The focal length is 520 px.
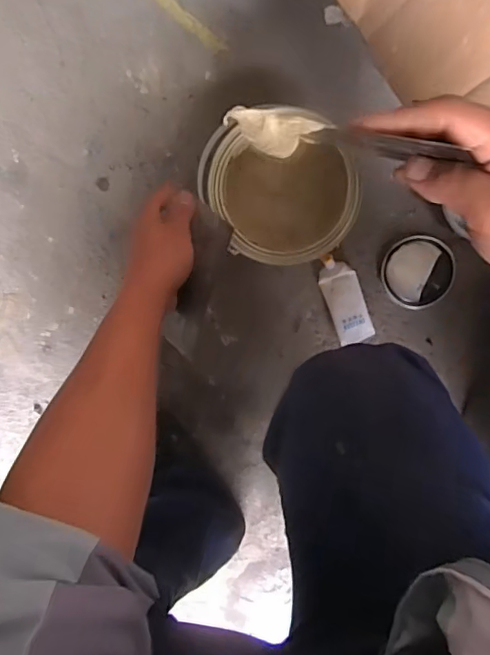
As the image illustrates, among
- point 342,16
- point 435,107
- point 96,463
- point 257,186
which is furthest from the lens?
point 257,186

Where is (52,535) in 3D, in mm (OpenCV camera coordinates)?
(-106, 114, 284)

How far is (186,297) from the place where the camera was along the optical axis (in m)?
0.486

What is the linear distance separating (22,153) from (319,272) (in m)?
0.430

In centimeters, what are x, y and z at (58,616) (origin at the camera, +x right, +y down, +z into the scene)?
(-9.1, 14.0, 25.2)

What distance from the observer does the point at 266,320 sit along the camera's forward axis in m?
0.706

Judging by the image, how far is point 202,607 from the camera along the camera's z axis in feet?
2.579

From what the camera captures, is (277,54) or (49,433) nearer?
(49,433)

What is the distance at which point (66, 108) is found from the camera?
2.211ft

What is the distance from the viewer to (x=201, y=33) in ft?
2.139

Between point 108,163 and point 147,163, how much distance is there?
5.2 centimetres

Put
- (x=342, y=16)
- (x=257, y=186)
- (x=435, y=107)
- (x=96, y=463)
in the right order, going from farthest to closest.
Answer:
(x=257, y=186) > (x=342, y=16) > (x=96, y=463) > (x=435, y=107)

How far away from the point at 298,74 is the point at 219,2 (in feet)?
0.439

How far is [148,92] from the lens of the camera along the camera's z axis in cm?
67.2

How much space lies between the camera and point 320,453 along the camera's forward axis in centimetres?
43.1

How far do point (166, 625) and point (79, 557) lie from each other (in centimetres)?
26.0

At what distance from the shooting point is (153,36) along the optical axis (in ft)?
2.155

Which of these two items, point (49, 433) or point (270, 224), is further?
point (270, 224)

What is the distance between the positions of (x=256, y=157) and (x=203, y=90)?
0.119 metres

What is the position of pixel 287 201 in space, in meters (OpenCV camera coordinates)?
(0.053, -0.159, 0.651)

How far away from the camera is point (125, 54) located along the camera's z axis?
2.176 ft

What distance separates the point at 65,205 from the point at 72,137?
0.090 m
